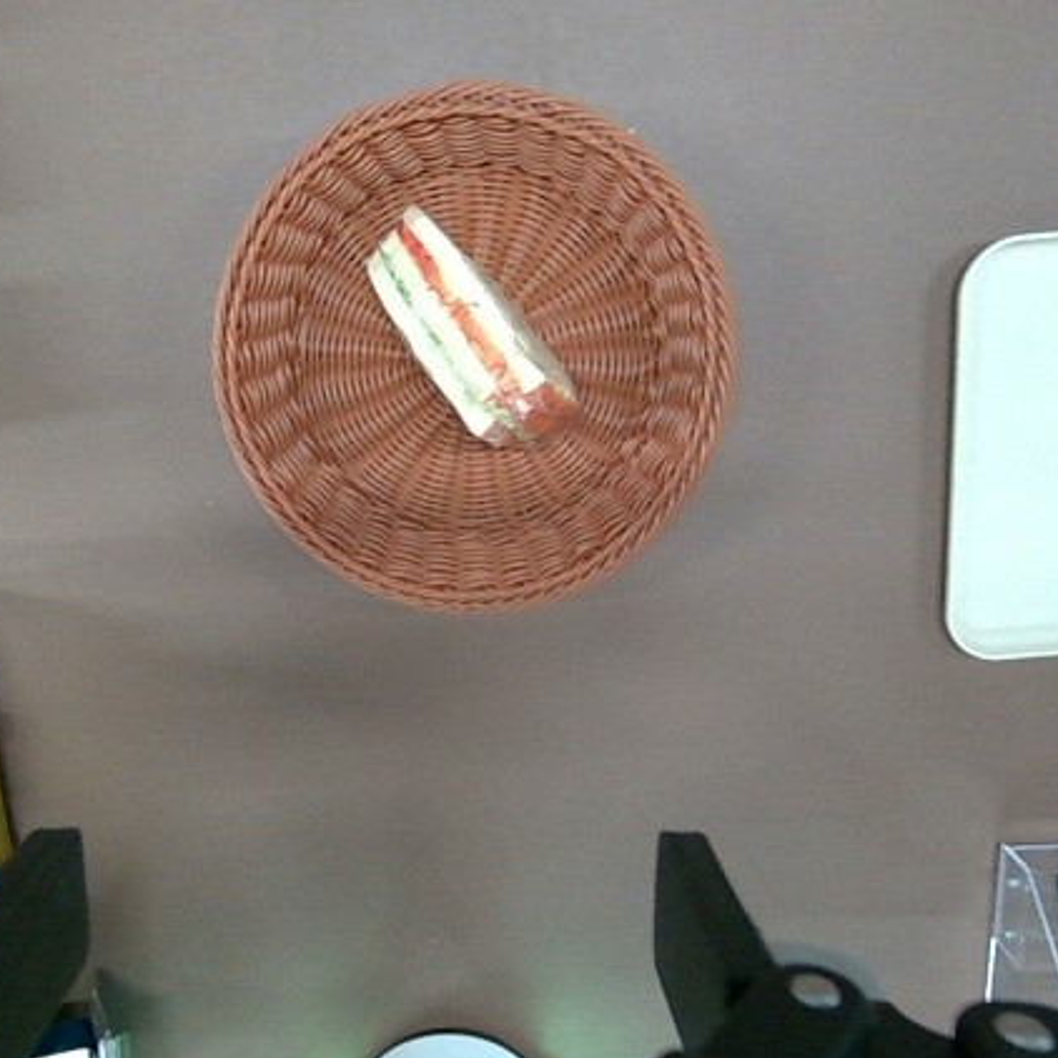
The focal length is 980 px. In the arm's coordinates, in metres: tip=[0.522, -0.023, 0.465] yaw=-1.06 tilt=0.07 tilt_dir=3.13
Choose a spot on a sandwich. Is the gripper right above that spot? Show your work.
Sandwich: pixel (470, 329)
Spot straight below the gripper: (451, 455)
Offset right in the image ~ 0.013 m
Offset up in the image ~ 0.078 m
Image right, in the arm's axes = (cos(yaw), sin(yaw)) = (cos(-1.06), sin(-1.06)) = (0.489, -0.872)
Image up, in the arm's axes = (-sin(yaw), cos(yaw)) = (0.872, 0.489)
Move = offset right * image right + offset up * image up = 0.013 * (0.489, -0.872) + 0.078 * (0.872, 0.489) = (0.074, 0.027) m
Goal = tip + move = (0.522, -0.023) + (0.074, 0.027) = (0.596, 0.004) m
Length of the move = sqrt(0.074**2 + 0.027**2) = 0.079 m
Lined up (within 0.02 m)? 0.079 >= 0.02, so no
